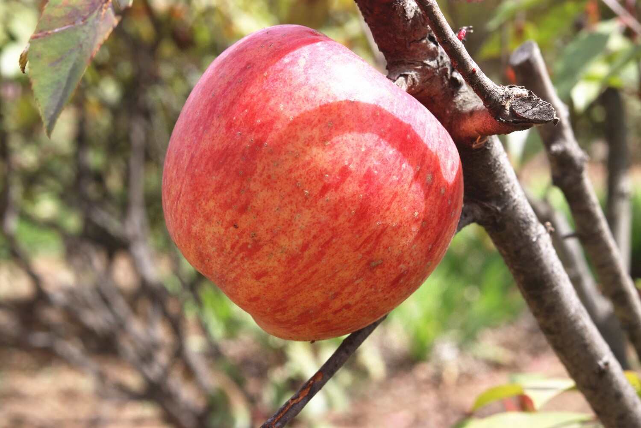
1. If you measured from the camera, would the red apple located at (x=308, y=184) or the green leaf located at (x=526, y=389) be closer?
red apple
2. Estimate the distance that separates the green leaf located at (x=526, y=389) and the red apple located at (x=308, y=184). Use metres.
0.156
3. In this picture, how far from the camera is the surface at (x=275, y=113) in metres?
0.238
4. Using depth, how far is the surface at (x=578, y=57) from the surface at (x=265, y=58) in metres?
0.172
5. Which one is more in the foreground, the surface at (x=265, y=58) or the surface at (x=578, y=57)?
surface at (x=265, y=58)
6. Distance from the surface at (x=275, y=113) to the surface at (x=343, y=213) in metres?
0.032
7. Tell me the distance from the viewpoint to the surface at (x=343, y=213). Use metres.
0.237
